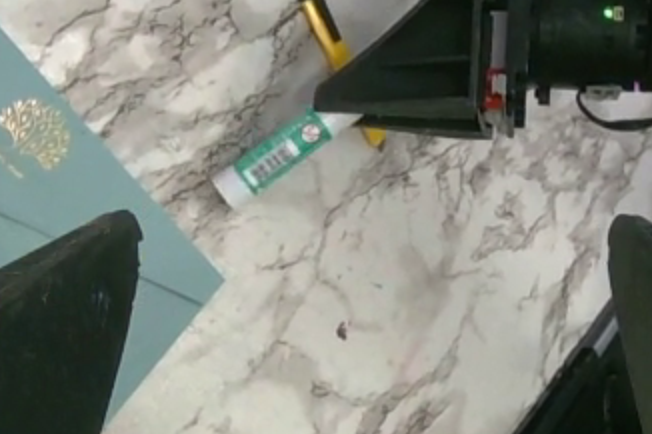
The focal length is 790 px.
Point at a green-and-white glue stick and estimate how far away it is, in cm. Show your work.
Position in the image: (289, 145)
Endpoints: (223, 195), (335, 114)
Apparent span = √((335 − 223)² + (195 − 114)²) = 138 px
Physical span ≈ 6.8 cm
Distance = focal length × physical span ÷ apparent span = 790 × 6.8 ÷ 138 = 38.9 cm
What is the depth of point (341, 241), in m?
0.444
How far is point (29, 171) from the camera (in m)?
0.327
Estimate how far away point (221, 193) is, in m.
0.391
